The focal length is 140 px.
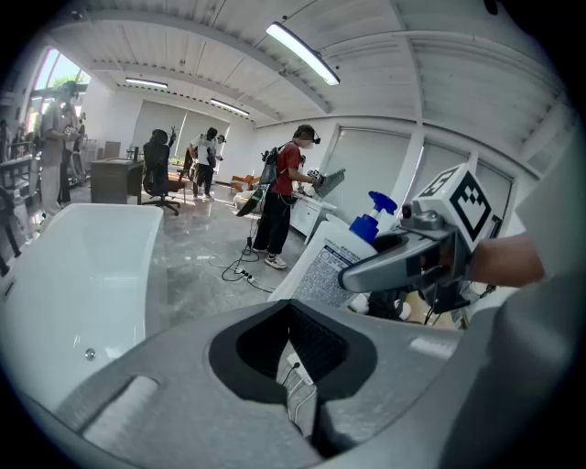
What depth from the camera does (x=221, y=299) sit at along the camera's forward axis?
963 millimetres

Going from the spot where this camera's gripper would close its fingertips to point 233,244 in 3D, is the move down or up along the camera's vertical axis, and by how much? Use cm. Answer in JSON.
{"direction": "down", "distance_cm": 8.9}

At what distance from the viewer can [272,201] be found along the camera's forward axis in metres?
1.422

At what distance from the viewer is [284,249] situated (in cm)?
214.8

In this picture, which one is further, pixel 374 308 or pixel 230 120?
pixel 230 120

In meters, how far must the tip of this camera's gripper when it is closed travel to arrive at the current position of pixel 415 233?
0.139

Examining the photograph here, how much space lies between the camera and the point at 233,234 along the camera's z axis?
193.6cm

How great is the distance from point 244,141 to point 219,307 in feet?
19.554

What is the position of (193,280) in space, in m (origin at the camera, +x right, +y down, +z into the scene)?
(-0.822, 0.405, 1.002)

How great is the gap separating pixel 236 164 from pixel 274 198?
190.97 inches

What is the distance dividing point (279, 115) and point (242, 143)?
82.05 inches

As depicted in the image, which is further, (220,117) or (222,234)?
(220,117)

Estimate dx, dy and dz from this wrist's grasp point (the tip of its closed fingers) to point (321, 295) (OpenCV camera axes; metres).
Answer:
(0.026, 0.015, 0.032)

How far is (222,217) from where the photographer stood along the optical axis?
7.680 ft

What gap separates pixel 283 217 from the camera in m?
1.459

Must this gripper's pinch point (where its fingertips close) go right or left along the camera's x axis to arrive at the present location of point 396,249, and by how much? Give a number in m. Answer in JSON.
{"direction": "right", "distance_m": 0.090}

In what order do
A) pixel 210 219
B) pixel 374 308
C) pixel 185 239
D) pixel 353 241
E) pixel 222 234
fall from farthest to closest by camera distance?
pixel 210 219, pixel 222 234, pixel 185 239, pixel 374 308, pixel 353 241

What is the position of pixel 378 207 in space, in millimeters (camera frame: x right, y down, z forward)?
(98, -29, 138)

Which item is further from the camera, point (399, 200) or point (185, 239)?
point (399, 200)

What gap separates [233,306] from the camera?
961mm

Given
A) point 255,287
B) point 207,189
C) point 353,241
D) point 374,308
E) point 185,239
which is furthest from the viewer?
point 207,189

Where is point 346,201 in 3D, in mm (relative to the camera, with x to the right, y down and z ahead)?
(1120, -626, 2612)

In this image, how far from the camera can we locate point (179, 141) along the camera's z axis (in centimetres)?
364.5

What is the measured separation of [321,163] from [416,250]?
3202mm

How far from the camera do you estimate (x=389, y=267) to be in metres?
0.101

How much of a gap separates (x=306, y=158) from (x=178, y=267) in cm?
331.5

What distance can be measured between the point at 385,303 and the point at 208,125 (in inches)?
259.15
